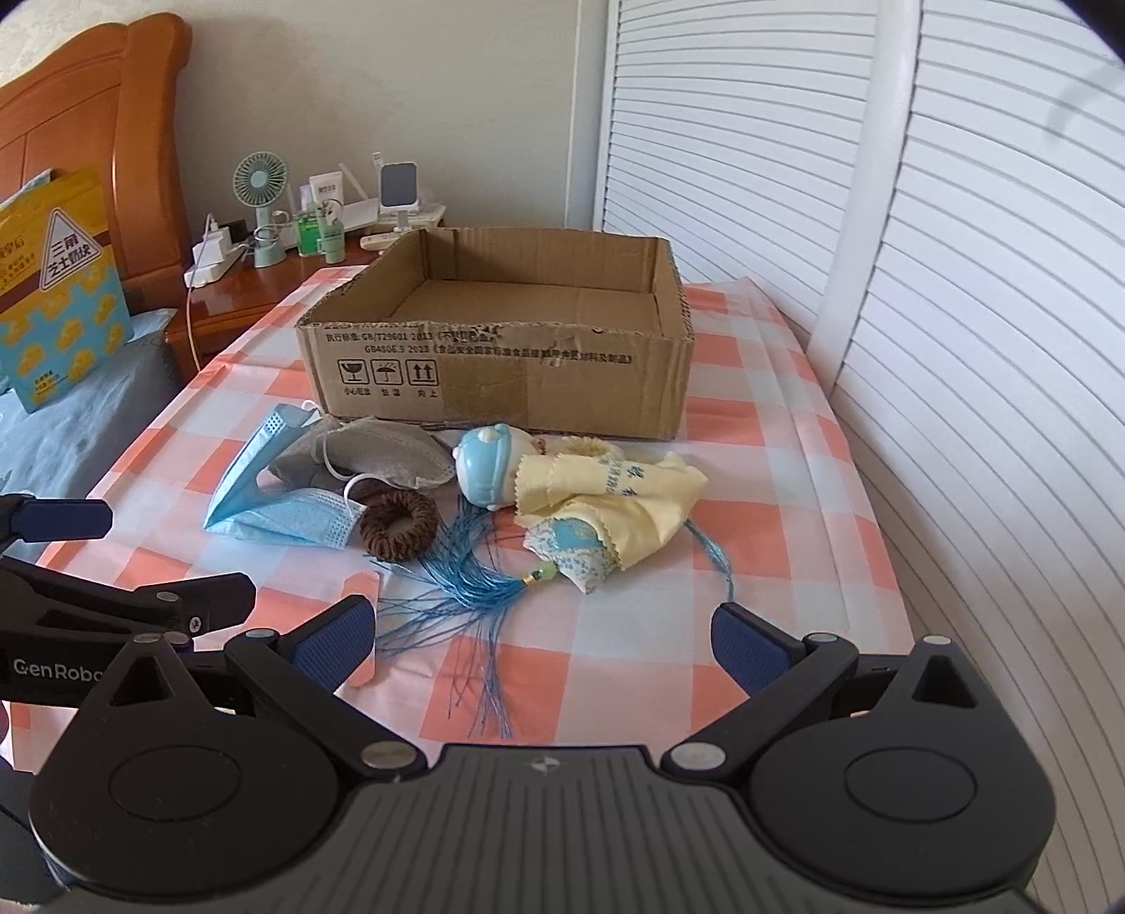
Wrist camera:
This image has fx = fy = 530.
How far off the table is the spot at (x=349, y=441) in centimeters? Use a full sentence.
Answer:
The spot at (x=349, y=441) is 2.6 centimetres above the table.
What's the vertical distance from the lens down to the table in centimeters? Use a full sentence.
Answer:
The camera is 21.1 centimetres above the table.
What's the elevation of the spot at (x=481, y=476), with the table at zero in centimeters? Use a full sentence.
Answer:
The spot at (x=481, y=476) is 2.8 centimetres above the table.
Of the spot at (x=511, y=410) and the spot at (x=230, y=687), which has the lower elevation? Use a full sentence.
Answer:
The one that's lower is the spot at (x=511, y=410).
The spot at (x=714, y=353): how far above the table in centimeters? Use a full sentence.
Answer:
Relative to the table, the height of the spot at (x=714, y=353) is 0.0 centimetres.
